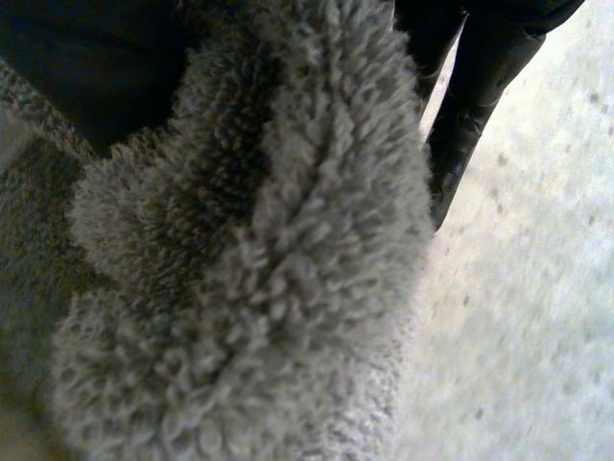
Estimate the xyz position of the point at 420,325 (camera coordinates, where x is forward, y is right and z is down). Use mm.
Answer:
(483, 150, 125)

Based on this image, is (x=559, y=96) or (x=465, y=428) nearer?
(x=465, y=428)

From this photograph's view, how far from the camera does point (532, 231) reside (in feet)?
1.69

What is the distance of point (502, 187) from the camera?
1.766 feet

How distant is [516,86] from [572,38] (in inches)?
5.55

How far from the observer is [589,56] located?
0.60m

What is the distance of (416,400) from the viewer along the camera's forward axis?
1.489ft

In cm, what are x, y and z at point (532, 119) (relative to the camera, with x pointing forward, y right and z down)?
(57.3, 35.0, -16.5)

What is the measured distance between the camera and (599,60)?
60.2 cm

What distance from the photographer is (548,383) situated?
451mm

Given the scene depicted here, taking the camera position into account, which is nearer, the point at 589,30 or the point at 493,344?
the point at 493,344

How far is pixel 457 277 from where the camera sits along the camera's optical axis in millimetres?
500

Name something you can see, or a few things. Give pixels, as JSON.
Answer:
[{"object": "grey fleecy cloth", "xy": [270, 250]}]

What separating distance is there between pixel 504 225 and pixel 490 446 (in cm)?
27.7

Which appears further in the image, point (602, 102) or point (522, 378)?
point (602, 102)

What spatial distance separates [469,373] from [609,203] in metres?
0.31

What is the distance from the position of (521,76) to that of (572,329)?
0.39 m

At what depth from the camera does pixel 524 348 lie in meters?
0.47
